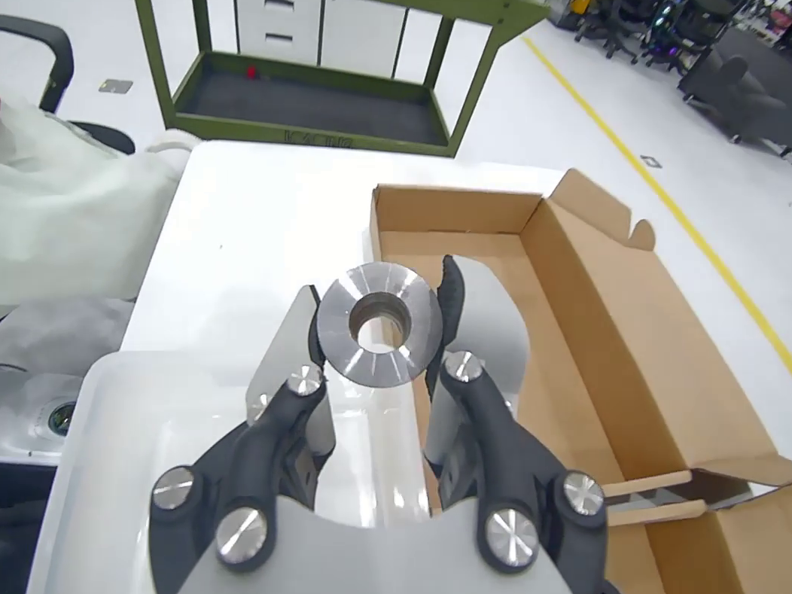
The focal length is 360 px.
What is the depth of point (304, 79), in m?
1.003
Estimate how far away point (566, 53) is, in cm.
298.1
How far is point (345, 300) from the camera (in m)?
0.114
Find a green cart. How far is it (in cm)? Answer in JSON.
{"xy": [233, 97], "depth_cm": 89.3}
